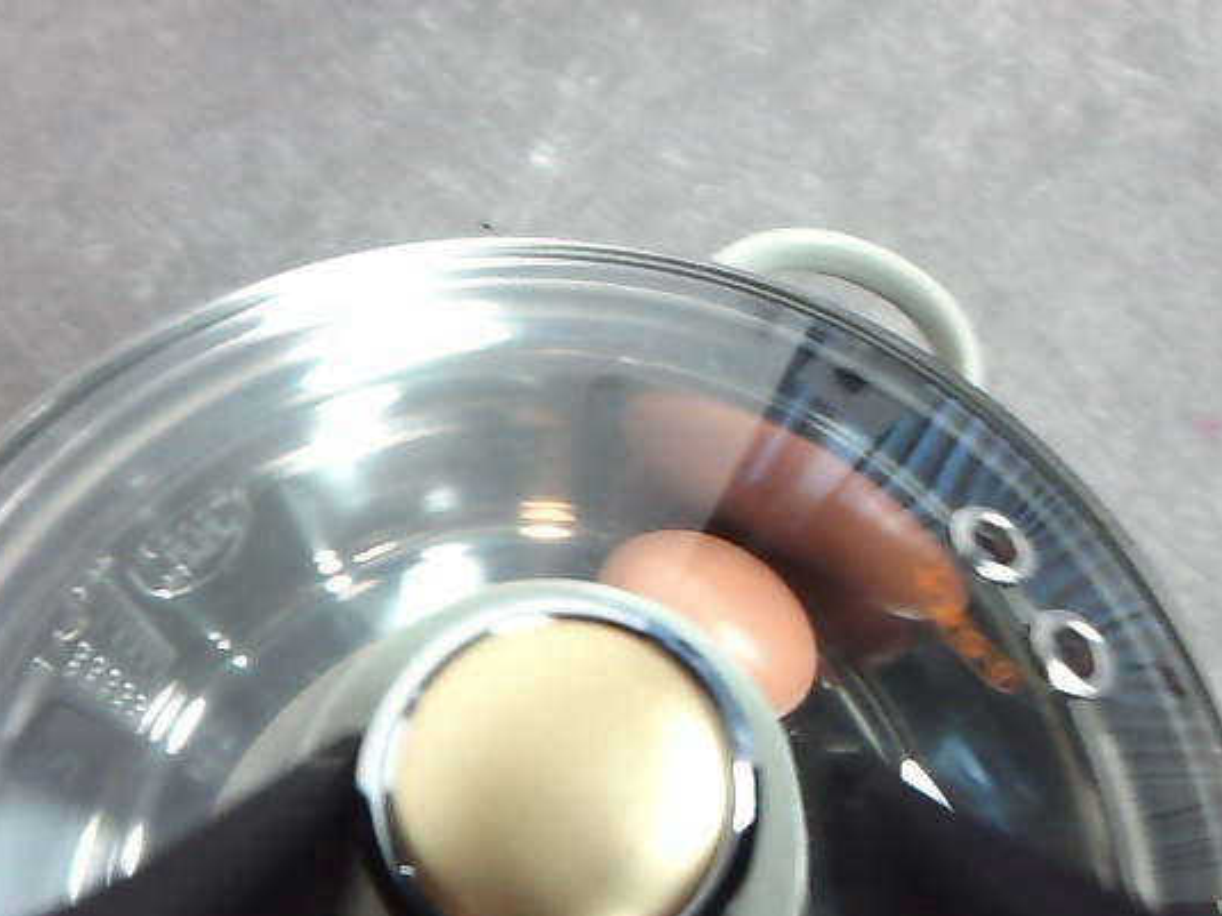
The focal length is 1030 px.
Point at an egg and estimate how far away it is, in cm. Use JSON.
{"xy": [720, 606], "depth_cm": 24.8}
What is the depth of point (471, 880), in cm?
11.2
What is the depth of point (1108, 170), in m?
0.428
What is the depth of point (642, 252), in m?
0.216
